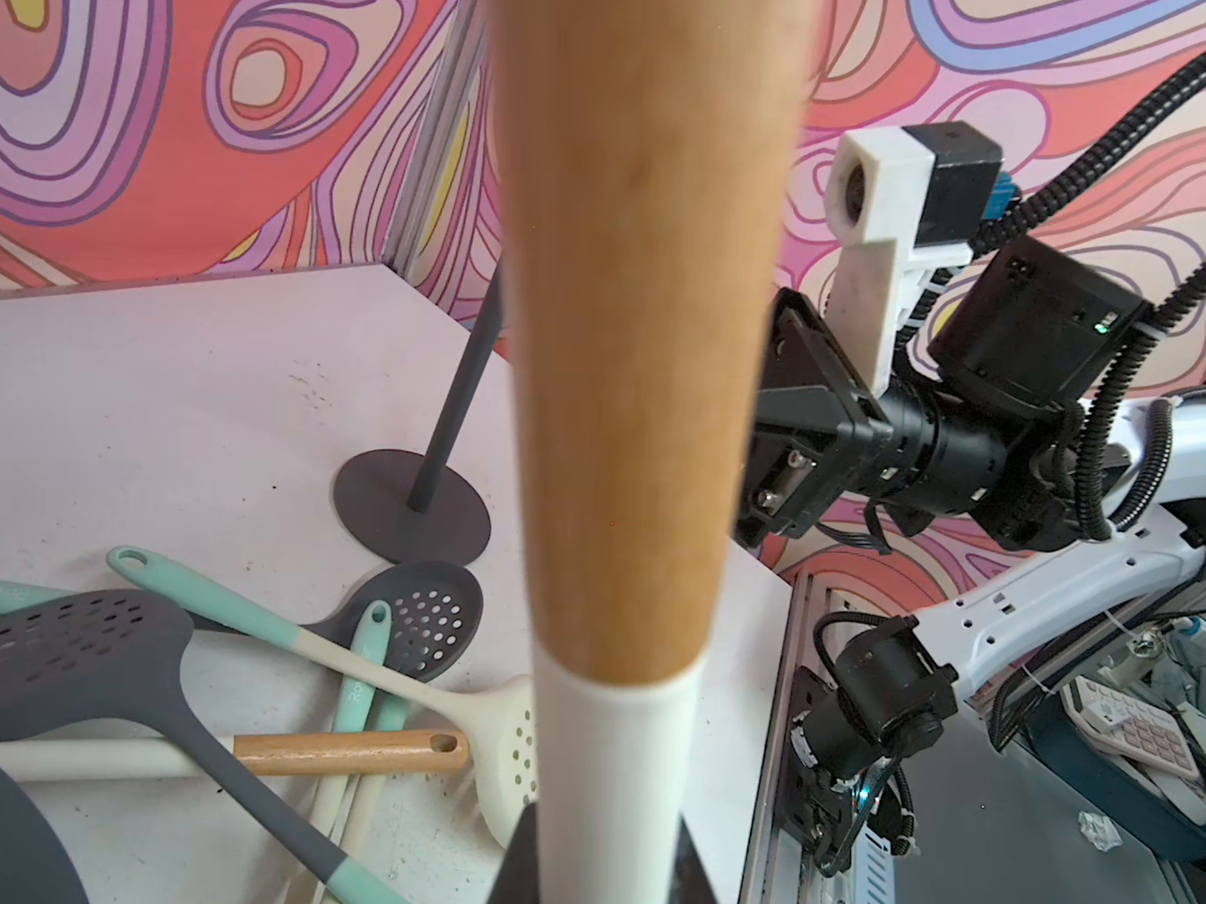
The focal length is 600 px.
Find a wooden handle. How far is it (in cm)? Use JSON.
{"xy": [415, 749], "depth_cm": 33.4}
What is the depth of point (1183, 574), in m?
0.442
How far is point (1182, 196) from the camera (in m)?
0.566
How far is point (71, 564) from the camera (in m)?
0.361
